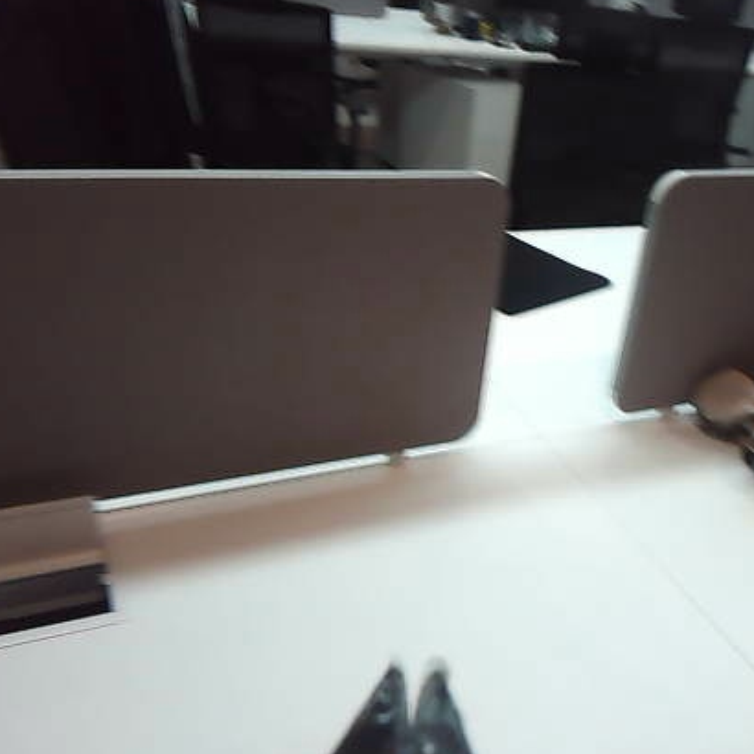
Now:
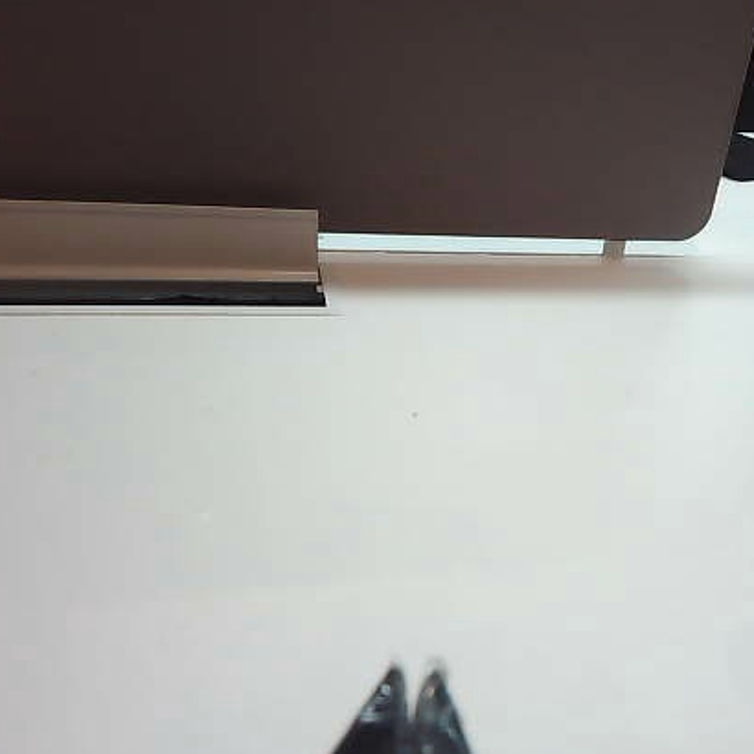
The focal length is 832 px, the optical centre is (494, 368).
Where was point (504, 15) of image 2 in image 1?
[268, 298]
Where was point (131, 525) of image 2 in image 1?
out of view
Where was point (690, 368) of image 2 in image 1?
[462, 629]
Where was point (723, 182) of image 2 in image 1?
[499, 318]
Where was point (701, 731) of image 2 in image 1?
out of view
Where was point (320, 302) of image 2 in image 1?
[105, 603]
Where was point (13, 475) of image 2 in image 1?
out of view
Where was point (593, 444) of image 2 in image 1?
out of view
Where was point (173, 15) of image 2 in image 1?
out of view
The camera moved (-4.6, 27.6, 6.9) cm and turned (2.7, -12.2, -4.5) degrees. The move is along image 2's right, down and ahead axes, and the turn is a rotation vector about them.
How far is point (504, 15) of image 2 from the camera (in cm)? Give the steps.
In image 1: (268, 298)
Lens distortion: small
Without the rotation = (268, 298) rotated by (-2.7, 12.2, 4.5) degrees = (455, 329)
Parallax in y = 329 − 15 = 314 px
Pixels from centre = 329 − 368 = -39 px
Depth = (focal length × move down − pixels from centre × move ahead) / parallax = (832 × 27.6 − (-39) × 6.9) / 314 = (22963.2 − (-269.1)) / 314 = 23232.3 / 314 = 74.0 cm
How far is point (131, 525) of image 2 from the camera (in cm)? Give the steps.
In image 1: out of view, so can't triangulate
Depth by eye ≈ 43.3 cm
